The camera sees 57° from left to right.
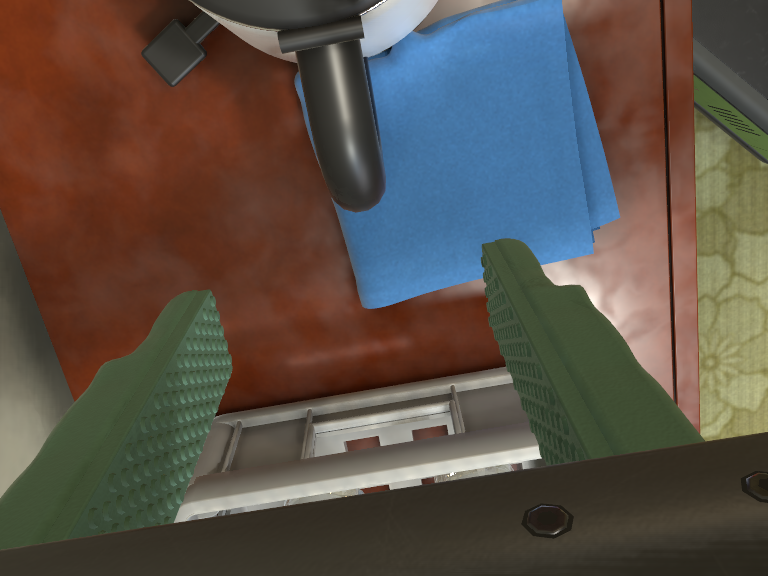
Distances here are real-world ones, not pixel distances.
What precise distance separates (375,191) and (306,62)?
0.181 ft

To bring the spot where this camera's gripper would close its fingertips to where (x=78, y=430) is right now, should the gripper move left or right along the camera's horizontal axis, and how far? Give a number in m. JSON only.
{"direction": "left", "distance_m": 0.044}

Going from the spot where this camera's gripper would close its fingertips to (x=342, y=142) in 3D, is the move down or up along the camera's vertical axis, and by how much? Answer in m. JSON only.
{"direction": "up", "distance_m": 0.058}

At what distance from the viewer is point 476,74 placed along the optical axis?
41.5 cm

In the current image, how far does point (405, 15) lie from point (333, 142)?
3.52 inches

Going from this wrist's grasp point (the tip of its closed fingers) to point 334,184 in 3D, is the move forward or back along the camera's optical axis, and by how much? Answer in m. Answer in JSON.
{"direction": "forward", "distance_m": 0.083}

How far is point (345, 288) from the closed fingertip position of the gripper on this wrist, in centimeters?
29.7

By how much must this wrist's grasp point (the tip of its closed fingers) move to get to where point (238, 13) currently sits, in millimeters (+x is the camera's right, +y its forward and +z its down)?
(-39, 44, -94)

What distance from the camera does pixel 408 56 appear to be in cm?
40.5

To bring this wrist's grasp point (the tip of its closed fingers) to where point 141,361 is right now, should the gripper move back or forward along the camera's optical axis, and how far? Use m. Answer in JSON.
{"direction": "back", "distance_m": 0.042}

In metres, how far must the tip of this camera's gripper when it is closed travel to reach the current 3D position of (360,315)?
0.305

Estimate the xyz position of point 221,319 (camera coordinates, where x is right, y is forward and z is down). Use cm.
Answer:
(-11.2, 48.9, 2.2)

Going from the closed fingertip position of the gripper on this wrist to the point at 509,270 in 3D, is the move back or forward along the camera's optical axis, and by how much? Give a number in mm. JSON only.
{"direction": "back", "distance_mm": 27}

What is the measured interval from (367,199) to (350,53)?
0.056 meters

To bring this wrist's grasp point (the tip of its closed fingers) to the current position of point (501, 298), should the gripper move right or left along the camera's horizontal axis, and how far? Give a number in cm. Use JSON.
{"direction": "right", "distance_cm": 3.3}

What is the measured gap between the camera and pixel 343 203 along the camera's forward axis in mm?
280

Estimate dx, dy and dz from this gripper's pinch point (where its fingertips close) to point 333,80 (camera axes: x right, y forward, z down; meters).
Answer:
(-0.010, 0.063, -0.078)

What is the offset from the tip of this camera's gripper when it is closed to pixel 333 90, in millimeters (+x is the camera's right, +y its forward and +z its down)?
(-10, 64, -75)

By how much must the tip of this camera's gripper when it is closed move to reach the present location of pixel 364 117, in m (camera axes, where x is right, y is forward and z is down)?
(0.001, 0.070, -0.067)

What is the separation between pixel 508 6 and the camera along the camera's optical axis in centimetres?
39.2
